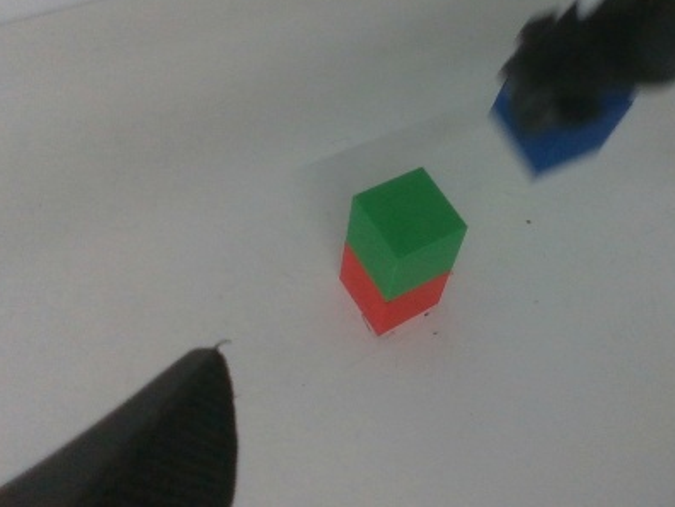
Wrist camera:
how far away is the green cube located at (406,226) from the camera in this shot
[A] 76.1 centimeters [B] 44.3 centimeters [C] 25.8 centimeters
B
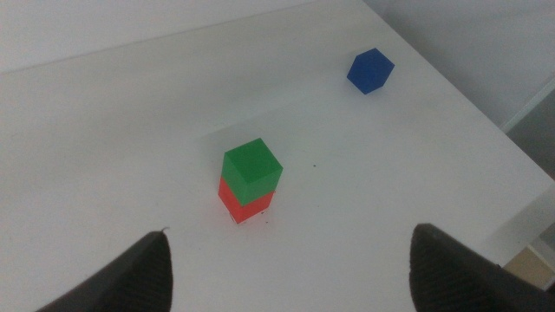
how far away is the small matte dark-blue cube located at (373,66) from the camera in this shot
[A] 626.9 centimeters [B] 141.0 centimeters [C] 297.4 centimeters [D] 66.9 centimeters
D
